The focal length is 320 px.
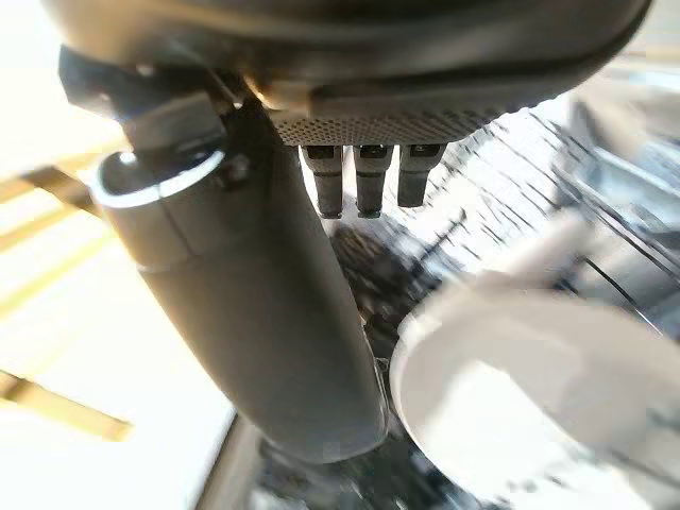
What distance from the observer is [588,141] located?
0.415 metres

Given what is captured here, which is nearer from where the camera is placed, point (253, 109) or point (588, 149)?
point (253, 109)

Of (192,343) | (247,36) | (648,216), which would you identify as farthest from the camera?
(648,216)

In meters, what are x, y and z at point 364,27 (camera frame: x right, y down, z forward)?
(0.003, -0.032, 0.042)

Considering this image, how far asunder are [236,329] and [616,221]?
433mm

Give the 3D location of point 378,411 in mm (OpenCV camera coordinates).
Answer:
(11, 41, 91)

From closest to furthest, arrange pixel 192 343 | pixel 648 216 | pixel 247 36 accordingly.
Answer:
pixel 247 36 < pixel 192 343 < pixel 648 216

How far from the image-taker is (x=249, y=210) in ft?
0.171

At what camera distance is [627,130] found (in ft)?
1.168

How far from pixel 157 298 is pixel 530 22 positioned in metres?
0.074

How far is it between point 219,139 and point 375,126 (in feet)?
0.117

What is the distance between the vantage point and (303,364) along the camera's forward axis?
0.069 metres

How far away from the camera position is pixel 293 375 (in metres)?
0.070

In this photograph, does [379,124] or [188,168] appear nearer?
[188,168]

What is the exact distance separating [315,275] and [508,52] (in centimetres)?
4.8

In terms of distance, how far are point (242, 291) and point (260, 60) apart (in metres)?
0.037

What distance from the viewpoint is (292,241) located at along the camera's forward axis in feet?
0.193

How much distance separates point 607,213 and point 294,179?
434mm

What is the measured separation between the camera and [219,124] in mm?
49

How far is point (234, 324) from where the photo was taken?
0.060 meters

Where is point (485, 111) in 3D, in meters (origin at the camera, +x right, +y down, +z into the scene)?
(0.028, -0.030, 0.062)

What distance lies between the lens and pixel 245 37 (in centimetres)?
4.3

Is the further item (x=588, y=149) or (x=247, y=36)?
(x=588, y=149)
